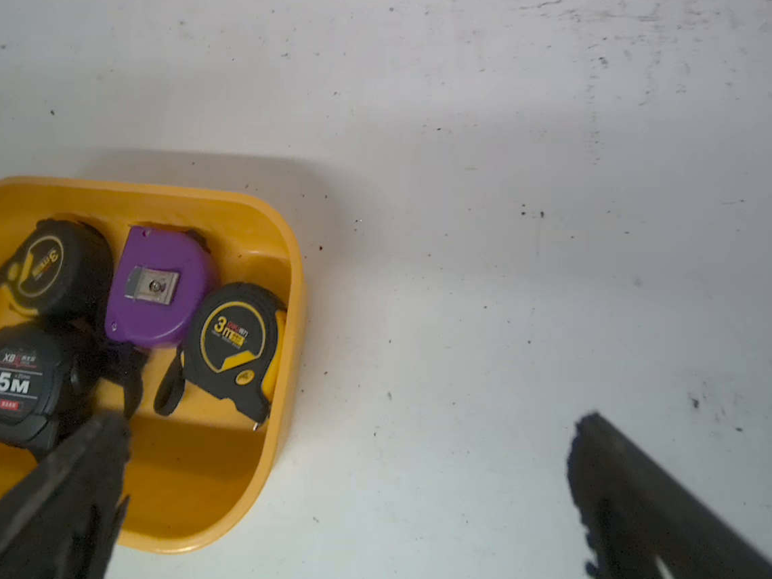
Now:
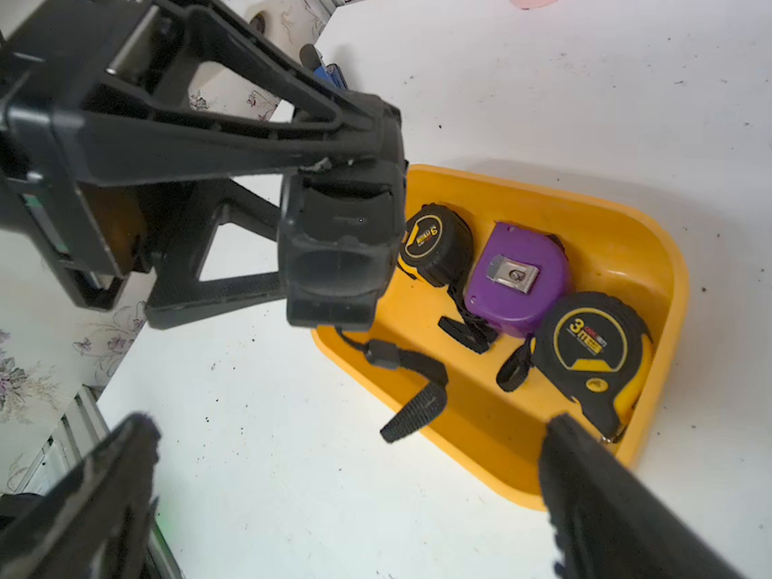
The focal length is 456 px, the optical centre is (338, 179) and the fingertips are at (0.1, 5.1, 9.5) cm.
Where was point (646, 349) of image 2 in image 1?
[280, 324]
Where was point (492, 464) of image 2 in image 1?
[161, 500]
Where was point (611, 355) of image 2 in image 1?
[253, 342]
